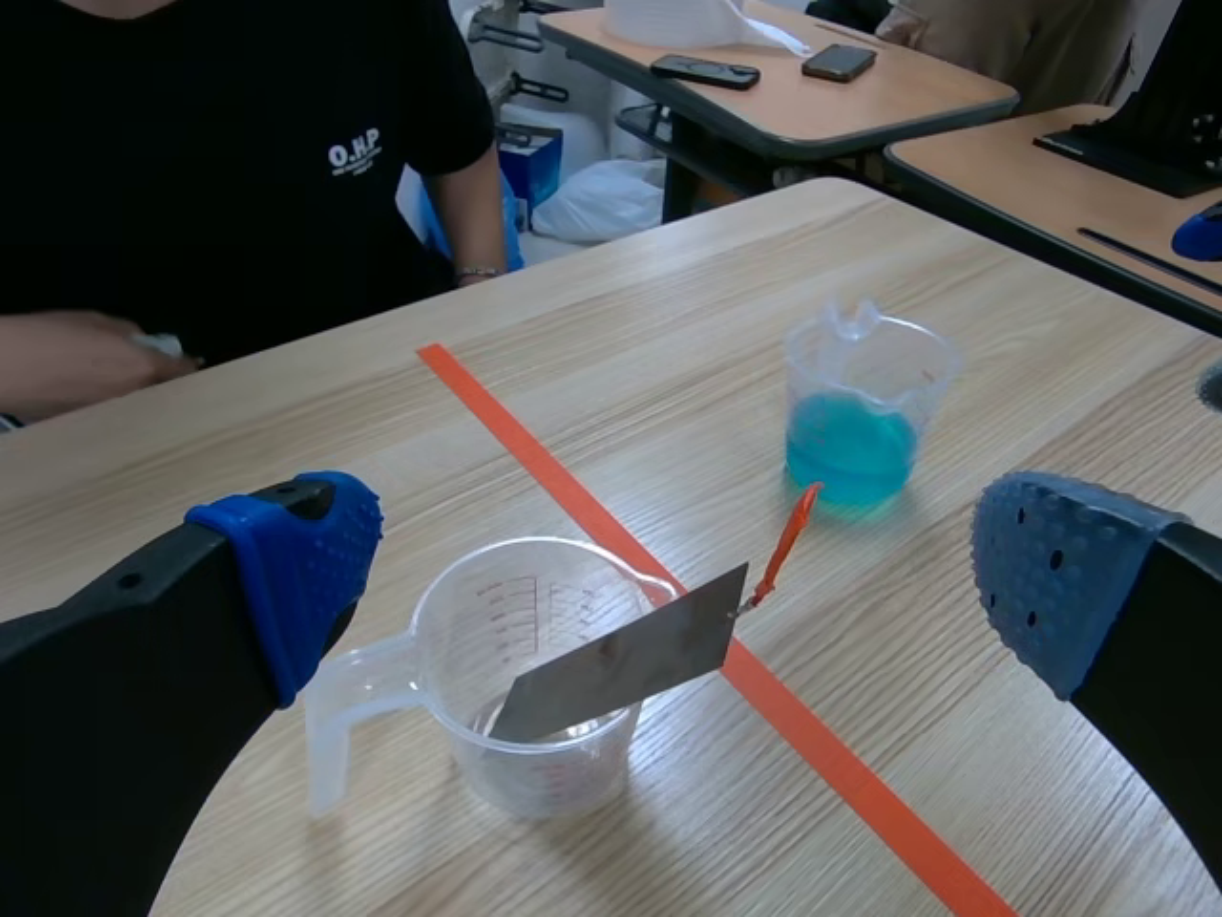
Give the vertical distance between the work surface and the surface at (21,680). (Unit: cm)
about 26.5 cm
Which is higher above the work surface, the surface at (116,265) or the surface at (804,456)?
the surface at (116,265)
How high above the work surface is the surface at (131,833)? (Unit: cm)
about 24.5 cm
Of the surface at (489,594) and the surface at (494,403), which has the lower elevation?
the surface at (494,403)
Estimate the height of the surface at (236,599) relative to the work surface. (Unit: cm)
about 25.2 cm
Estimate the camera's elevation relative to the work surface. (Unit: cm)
about 32.0 cm
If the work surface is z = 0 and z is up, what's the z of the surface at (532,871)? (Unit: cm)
about 0.0 cm
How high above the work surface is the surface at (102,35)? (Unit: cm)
about 19.7 cm
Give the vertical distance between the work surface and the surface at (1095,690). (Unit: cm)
about 24.0 cm
